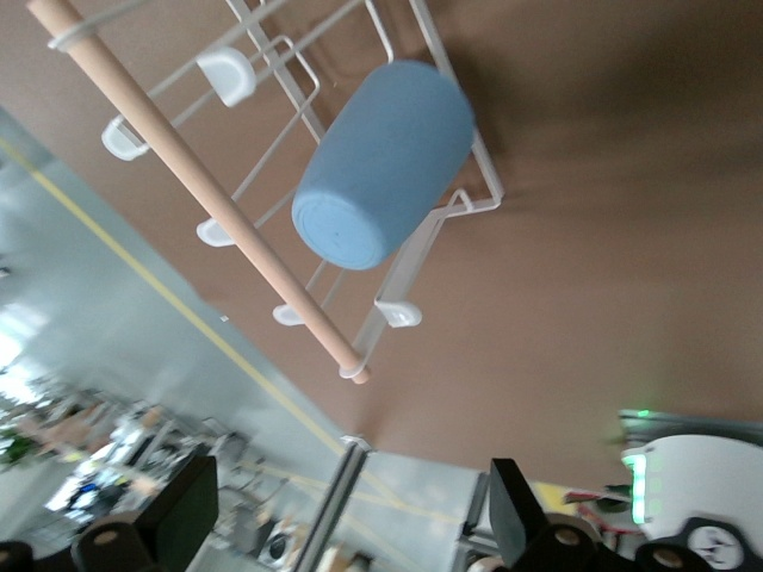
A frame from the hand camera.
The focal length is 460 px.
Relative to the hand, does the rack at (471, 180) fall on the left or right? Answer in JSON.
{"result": "right"}
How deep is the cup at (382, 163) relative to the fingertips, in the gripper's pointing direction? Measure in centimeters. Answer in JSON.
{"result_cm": 7.9}
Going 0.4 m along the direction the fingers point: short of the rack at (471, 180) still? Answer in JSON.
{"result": false}
